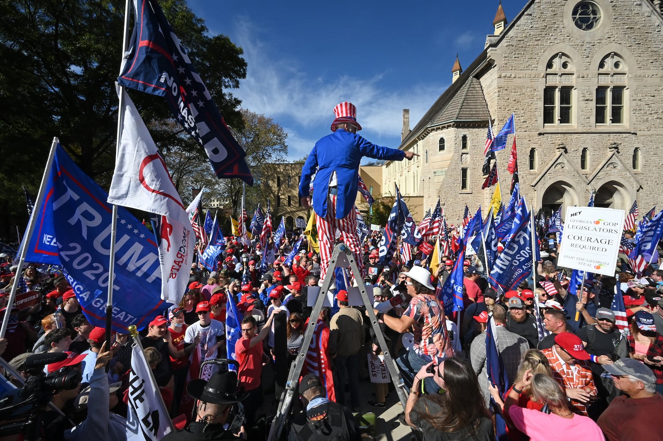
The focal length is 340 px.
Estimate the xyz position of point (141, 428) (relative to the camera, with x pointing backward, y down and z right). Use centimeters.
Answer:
(-264, 162, -148)

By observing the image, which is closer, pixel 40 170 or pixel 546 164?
pixel 40 170

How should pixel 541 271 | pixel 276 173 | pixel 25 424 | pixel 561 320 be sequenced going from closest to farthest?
1. pixel 25 424
2. pixel 561 320
3. pixel 541 271
4. pixel 276 173

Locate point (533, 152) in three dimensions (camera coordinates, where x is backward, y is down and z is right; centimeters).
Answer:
(-2941, -586, 1749)

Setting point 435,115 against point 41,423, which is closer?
point 41,423

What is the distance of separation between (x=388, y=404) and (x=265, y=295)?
12.6 ft

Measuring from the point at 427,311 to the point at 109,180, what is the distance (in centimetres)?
2460

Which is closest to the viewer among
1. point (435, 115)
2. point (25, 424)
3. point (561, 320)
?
point (25, 424)

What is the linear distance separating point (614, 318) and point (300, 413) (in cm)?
414

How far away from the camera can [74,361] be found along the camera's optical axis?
3273mm

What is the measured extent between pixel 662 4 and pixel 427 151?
25.1 m

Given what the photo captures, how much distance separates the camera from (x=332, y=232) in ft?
13.7

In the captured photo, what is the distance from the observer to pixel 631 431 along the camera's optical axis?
2.49 metres

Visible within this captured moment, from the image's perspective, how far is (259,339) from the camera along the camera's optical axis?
163 inches

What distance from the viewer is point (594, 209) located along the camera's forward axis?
5.30m

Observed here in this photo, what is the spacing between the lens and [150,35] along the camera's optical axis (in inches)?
122

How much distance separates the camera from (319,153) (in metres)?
4.26

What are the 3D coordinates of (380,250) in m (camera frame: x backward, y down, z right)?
(-12.17, 1.07, 1.74)

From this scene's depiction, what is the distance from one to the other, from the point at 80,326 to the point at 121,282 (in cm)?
220

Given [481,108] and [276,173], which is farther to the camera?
[276,173]

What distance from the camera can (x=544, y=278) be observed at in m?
8.50

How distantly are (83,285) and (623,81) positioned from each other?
129ft

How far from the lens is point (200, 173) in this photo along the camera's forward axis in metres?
35.2
